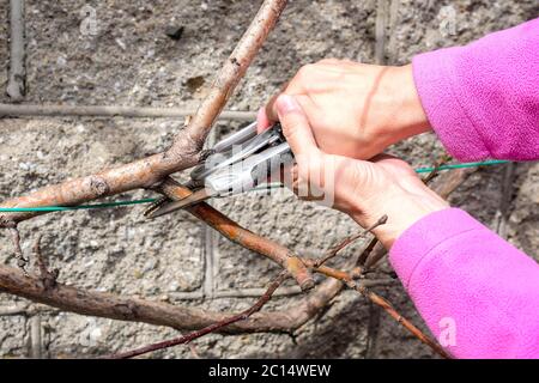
how far away is the pruning shears from the camera in this shot
A rough figure will do. Tell me briefly.
Depth: 33 inches.
